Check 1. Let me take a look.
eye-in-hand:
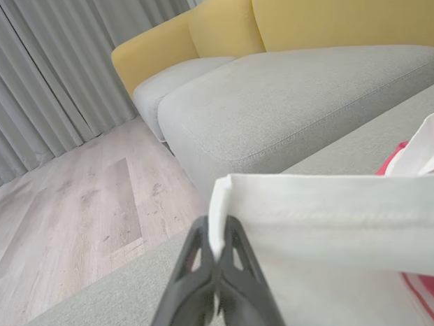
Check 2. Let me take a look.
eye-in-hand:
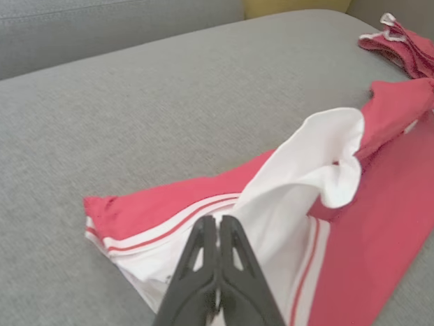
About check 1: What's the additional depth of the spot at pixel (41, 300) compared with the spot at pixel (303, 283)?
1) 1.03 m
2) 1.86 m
1) 1.03 m

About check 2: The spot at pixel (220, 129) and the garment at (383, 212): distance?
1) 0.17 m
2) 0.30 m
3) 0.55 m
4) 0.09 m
1) 0.17 m

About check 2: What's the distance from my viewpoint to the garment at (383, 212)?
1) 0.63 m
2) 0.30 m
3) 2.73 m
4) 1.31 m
2) 0.30 m

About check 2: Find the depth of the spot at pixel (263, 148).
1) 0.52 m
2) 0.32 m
2) 0.32 m

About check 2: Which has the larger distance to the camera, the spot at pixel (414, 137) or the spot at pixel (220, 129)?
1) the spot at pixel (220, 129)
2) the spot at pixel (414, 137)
2) the spot at pixel (414, 137)

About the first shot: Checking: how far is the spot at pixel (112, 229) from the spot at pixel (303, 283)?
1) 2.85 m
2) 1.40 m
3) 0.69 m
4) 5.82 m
2) 1.40 m

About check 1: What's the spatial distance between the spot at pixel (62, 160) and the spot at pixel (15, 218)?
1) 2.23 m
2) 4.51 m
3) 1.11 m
3) 1.11 m

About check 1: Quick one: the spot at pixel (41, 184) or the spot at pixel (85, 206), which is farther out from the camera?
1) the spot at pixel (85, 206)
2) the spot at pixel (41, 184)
2) the spot at pixel (41, 184)

